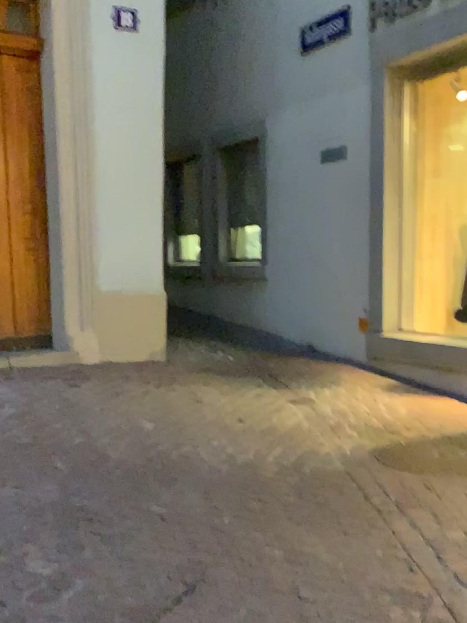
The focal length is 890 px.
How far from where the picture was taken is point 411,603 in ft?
9.46

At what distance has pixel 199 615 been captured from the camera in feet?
8.74

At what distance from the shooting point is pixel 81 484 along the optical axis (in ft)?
12.2

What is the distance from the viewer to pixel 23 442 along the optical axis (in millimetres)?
4204

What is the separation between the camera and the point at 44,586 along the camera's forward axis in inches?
109

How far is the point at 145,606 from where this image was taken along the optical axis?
2.68 m

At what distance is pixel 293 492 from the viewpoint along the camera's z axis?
12.7 feet

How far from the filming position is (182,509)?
3.55m

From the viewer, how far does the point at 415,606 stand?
9.36 feet
